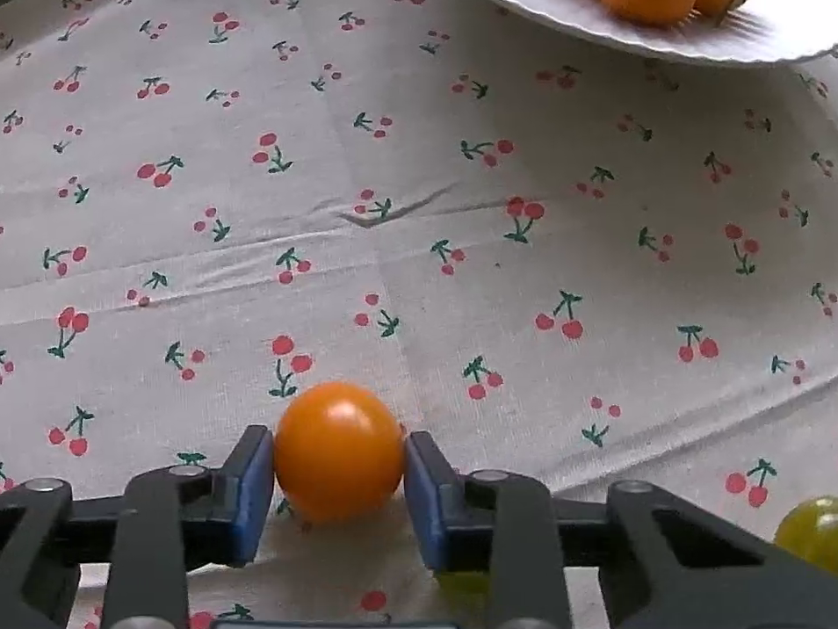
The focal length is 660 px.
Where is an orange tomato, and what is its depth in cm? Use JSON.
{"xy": [339, 451], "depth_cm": 14.4}
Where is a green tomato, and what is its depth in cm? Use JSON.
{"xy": [822, 531], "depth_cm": 12.5}
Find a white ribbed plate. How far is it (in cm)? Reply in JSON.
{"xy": [803, 7], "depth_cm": 19.3}
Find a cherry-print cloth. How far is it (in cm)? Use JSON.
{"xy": [247, 162], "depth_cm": 22.7}
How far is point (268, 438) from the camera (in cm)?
14.2
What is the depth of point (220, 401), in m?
0.188
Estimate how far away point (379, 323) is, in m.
0.193
